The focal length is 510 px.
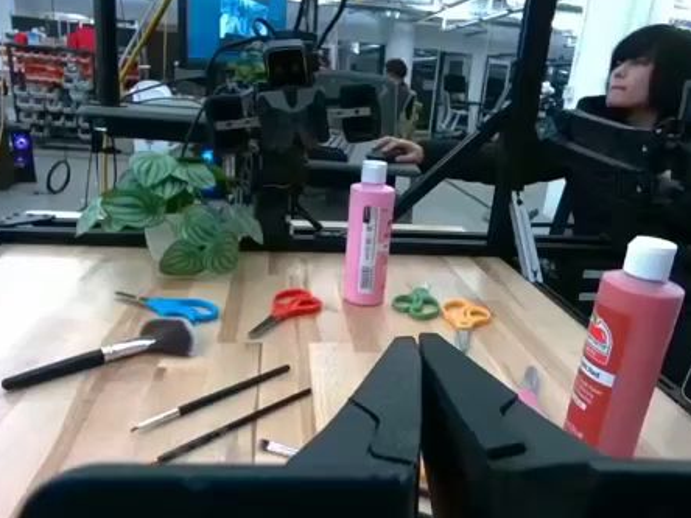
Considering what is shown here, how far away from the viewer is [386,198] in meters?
0.554

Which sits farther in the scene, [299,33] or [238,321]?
[299,33]

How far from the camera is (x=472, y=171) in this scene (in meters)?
0.802

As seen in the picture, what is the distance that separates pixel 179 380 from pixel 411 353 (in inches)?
14.66

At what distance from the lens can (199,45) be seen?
1.062m

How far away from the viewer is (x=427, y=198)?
4.434 feet

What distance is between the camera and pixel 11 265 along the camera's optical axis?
638 mm

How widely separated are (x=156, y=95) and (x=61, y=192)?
12.718 feet

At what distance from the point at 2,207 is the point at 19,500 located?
184.57 inches

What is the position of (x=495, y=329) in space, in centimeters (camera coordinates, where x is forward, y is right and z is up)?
(55.0, 16.7, -7.7)

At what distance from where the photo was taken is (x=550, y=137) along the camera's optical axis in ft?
3.148

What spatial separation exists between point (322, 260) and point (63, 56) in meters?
5.293

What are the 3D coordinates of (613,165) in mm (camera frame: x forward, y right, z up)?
(833, 455, 158)

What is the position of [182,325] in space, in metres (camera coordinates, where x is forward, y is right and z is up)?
(0.482, -0.153, -0.063)

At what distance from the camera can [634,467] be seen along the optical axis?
0.034m

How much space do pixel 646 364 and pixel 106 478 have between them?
35.4cm

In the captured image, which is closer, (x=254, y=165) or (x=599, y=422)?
(x=599, y=422)

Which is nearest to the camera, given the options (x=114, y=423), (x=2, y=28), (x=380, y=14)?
(x=114, y=423)

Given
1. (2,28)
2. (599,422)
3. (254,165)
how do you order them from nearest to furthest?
1. (599,422)
2. (254,165)
3. (2,28)

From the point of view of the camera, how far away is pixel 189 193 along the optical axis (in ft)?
2.138

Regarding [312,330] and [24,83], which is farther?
[24,83]

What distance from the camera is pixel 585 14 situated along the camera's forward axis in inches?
129.14
